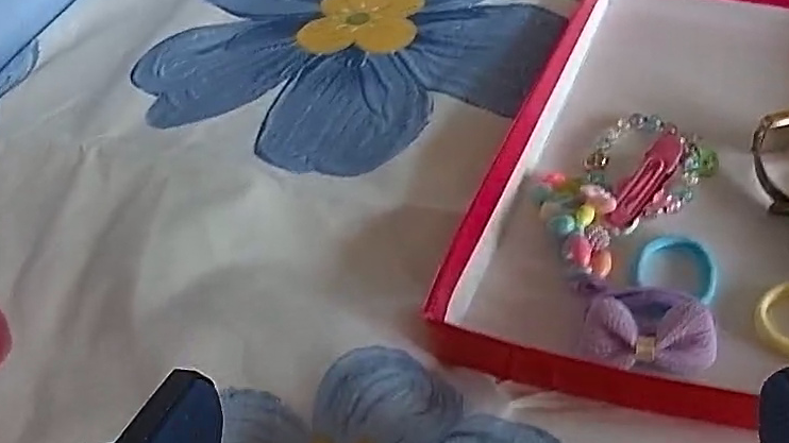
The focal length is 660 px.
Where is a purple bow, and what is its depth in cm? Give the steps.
Location: (665, 329)
Edge pixels: (583, 323), (717, 336)
Size in pixels = √((717 - 583)² + (336 - 323)²) = 135 px
Physical size ≈ 4.8 cm
Depth = focal length × physical size / size in pixels = 660 × 4.8 / 135 = 23.5 cm
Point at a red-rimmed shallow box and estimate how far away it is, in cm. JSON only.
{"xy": [705, 55], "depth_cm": 37.2}
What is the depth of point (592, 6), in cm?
39.8
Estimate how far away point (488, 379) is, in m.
0.224
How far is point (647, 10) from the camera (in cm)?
40.9
